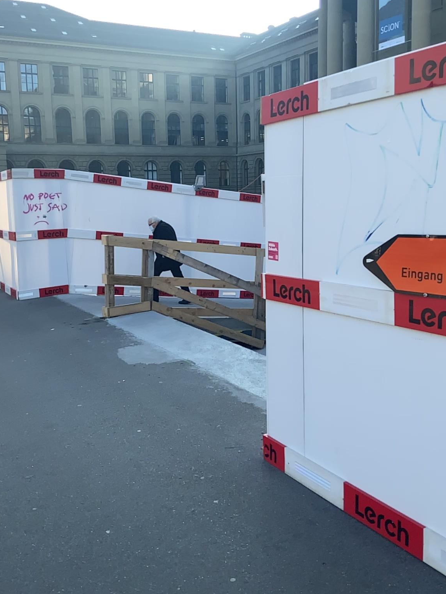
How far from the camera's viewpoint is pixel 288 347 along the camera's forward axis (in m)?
3.34

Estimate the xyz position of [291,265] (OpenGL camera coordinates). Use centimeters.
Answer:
(36, 17, -329)

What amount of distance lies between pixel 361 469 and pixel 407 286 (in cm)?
97

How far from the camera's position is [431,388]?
8.38 ft

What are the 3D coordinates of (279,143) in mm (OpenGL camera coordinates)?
(303, 817, -3255)

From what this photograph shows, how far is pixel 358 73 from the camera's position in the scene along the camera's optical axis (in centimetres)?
271

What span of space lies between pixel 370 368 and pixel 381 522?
27.0 inches

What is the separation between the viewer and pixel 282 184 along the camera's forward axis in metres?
3.29

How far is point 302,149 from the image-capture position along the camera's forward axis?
3103 mm

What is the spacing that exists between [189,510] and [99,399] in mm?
1856

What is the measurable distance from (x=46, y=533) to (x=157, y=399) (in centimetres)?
187

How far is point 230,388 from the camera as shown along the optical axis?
501 cm

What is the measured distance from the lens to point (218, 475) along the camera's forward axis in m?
3.50

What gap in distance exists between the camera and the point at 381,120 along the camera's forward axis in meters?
2.63

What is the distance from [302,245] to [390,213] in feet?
2.20

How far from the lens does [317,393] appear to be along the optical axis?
10.6 ft

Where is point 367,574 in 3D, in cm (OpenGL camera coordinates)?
(58, -112, -257)

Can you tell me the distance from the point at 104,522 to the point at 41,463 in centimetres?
82
